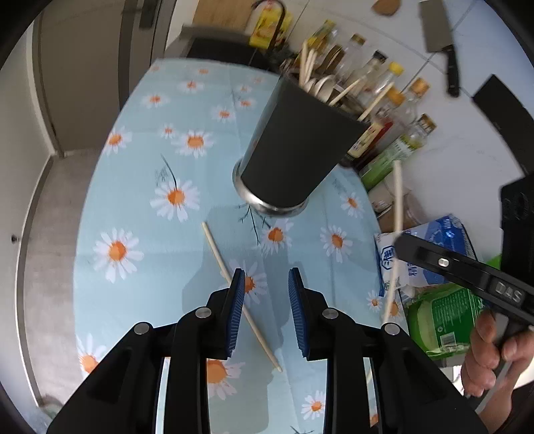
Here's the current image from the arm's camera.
Input: Could you tell me the width of the black utensil cup @ (301,138)?
Output: Approximately 0.096 meters
Input: In this image, which is closer: the black utensil cup @ (301,138) or the pale wooden chopstick @ (204,225)?
Output: The black utensil cup
